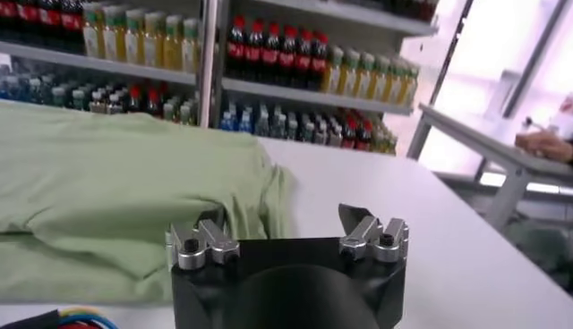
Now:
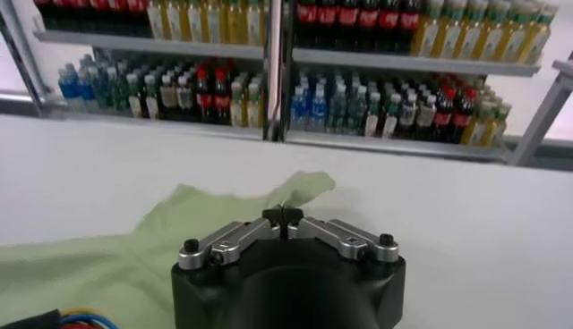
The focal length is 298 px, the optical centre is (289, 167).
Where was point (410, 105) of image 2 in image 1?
[321, 132]
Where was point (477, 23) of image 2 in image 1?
[368, 72]
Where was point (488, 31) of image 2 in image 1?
[376, 79]
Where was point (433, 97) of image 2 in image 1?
[340, 128]
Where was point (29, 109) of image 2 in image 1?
out of view
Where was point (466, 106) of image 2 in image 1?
[365, 136]
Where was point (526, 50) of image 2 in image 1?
[404, 96]
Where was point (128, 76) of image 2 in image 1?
[54, 89]
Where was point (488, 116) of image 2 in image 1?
[382, 145]
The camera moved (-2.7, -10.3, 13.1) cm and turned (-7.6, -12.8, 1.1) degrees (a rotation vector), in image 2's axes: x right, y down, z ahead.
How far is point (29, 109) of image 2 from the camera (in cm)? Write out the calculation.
Same point in image 1: out of view, so can't triangulate
Depth by eye ~ 182.4 cm
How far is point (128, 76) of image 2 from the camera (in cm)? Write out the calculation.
Same point in image 1: (54, 89)
Lens distortion: small
Without the rotation = (54, 89) rotated by (7.6, 12.8, -1.1) degrees = (139, 62)
Parallax in y = 62 - 76 = -14 px
Pixels from centre = 62 - 167 = -105 px
Depth = (focal length * move down - pixels from centre * move ahead) / parallax = (298 * (-10.3) - (-105) * 13.1) / (-14) = (-3069.4 - (-1375.5)) / (-14) = -1693.9 / (-14) = 121.0 cm
